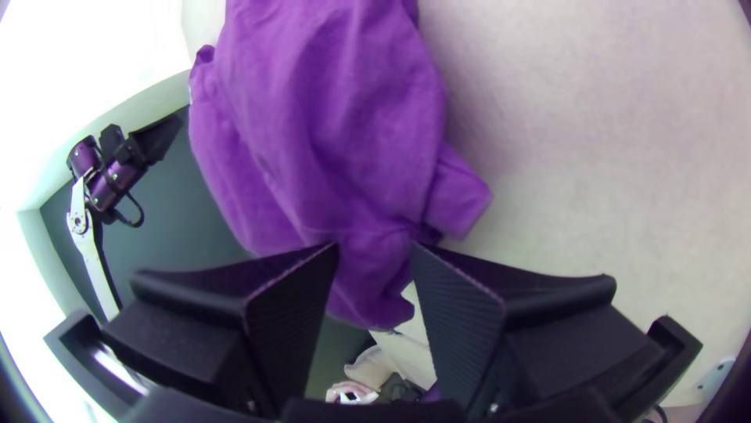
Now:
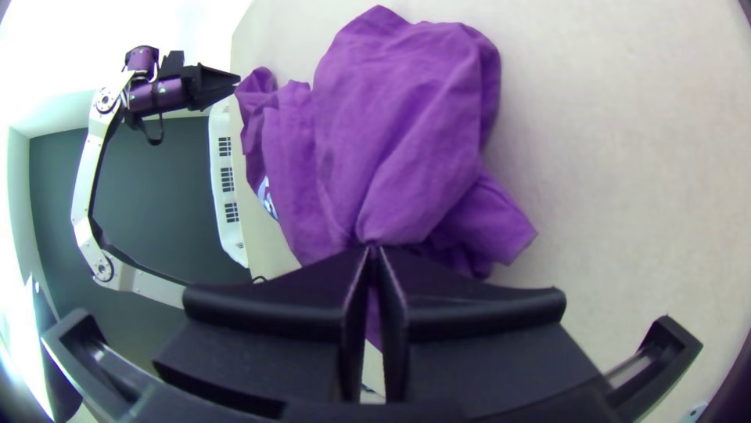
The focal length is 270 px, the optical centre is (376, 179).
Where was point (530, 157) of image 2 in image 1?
[475, 59]
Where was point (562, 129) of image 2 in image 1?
[509, 11]
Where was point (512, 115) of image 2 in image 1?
[437, 9]
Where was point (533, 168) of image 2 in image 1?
[484, 72]
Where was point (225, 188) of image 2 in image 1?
hidden
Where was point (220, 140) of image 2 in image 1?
hidden
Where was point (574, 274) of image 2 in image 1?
[571, 208]
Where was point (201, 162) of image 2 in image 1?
hidden
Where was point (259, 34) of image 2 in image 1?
[196, 14]
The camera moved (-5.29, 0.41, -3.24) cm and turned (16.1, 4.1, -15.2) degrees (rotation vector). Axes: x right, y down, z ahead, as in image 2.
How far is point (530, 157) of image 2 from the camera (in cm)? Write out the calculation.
In image 1: (475, 59)
Lens distortion: too large to triangulate
Depth by eye ≈ 15.0 cm
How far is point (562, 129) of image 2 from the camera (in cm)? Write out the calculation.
In image 1: (509, 11)
Lens distortion: too large to triangulate
Depth by eye ≈ 13.2 cm
